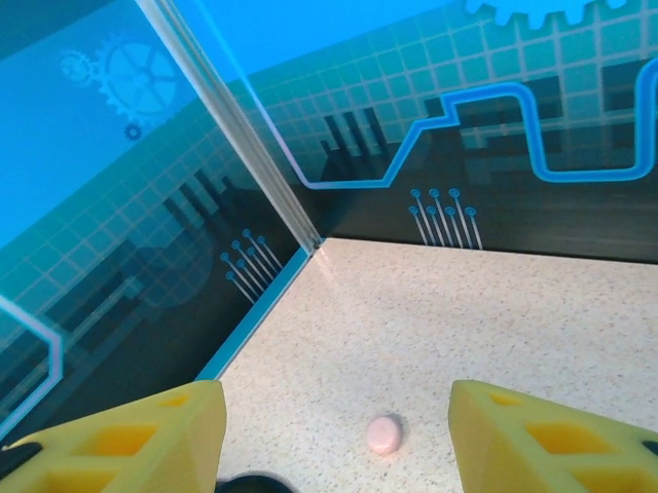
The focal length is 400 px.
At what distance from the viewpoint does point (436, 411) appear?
54.0 cm

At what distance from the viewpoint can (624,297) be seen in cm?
53.7

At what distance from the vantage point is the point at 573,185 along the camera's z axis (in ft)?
1.77

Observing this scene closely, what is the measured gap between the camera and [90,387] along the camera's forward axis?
27.01 inches

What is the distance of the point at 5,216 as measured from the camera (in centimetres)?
58.5

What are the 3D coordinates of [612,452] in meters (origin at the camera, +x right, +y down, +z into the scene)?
(0.043, 0.031, 0.060)

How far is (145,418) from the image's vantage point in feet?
0.24

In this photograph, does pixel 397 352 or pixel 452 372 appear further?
pixel 397 352

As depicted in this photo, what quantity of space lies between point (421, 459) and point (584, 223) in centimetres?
39.8

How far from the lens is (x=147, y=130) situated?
28.30 inches

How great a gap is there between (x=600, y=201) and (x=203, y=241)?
2.248ft

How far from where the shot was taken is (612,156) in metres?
0.49

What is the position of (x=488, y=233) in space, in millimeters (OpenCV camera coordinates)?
(270, -29, 684)

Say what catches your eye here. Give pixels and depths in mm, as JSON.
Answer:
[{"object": "small pale pink round case", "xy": [382, 434], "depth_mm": 528}, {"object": "aluminium post", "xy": [241, 144], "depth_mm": 845}, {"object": "speckled table", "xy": [463, 329], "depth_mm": 614}]

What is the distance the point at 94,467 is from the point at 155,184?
0.75 m

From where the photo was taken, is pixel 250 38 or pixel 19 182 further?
pixel 250 38

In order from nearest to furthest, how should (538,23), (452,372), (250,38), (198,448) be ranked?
(198,448), (538,23), (452,372), (250,38)

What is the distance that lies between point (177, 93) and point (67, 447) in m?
0.80
